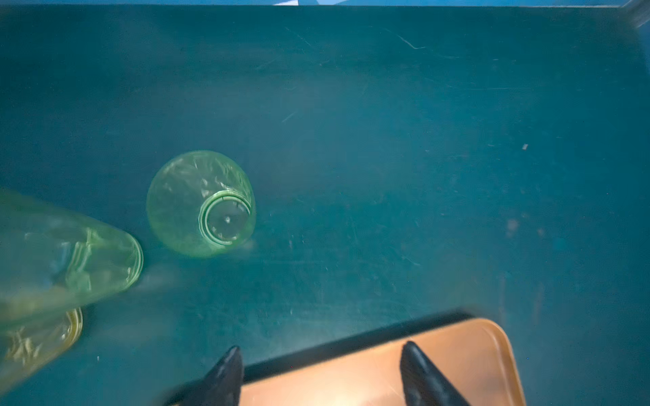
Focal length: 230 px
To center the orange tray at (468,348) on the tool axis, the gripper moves 0.168 metres right and 0.144 metres down.
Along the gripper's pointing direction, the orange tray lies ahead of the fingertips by 0.105 metres.
